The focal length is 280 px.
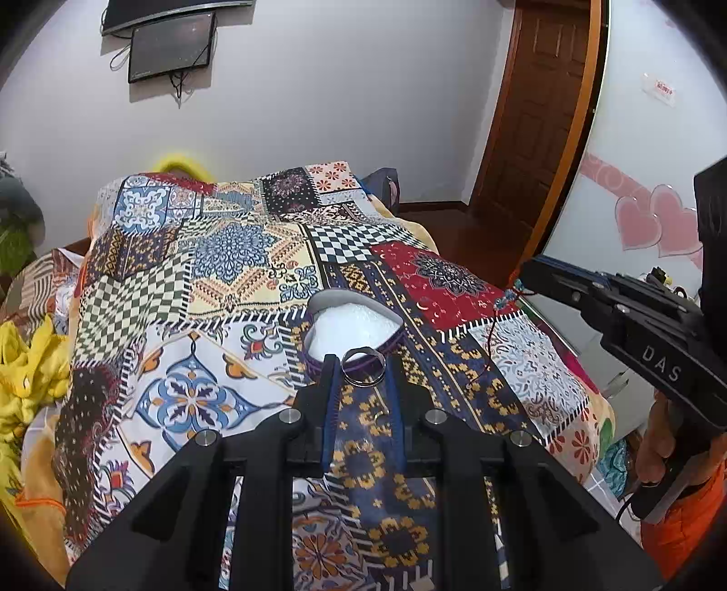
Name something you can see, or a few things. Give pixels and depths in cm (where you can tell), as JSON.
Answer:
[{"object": "heart-shaped jewelry box", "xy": [352, 325], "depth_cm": 27.5}, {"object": "silver ring", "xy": [363, 366]}, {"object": "wooden door", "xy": [540, 113], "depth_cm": 127.3}, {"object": "patterned bedspread", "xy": [226, 254], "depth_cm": 33.7}]

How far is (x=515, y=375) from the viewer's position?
9.90 inches

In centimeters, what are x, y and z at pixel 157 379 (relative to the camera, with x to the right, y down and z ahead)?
(-17.5, 7.3, 18.1)

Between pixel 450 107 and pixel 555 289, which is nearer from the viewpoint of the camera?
pixel 555 289

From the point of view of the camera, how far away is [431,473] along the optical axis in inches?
2.41

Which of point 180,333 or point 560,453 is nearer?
point 560,453

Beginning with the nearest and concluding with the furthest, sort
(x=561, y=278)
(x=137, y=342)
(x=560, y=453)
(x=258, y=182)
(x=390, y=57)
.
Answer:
1. (x=561, y=278)
2. (x=560, y=453)
3. (x=137, y=342)
4. (x=258, y=182)
5. (x=390, y=57)

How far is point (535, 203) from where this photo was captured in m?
1.527

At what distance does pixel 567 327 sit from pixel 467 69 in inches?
67.22

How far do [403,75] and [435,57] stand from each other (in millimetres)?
281

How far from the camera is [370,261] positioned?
1.292ft

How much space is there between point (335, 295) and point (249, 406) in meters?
0.144

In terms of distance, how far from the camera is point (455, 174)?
6.370 ft

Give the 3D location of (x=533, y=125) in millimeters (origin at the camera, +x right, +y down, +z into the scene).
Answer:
(1123, -1112, 1352)

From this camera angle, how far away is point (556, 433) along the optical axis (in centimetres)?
20.3

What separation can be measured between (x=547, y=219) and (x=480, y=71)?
1319 millimetres

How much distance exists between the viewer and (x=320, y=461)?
61mm

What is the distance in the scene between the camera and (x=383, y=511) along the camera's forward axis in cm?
15.5
